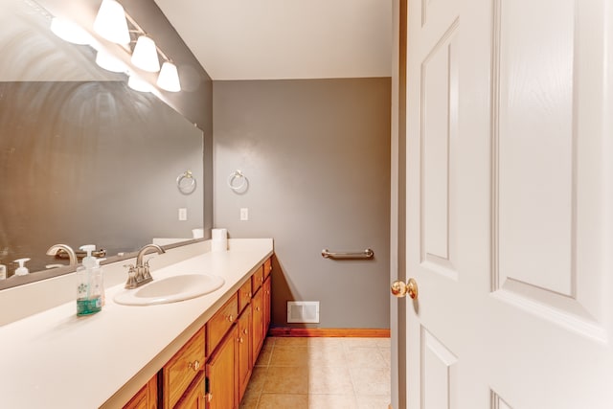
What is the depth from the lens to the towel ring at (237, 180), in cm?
241.6
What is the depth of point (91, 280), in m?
0.855
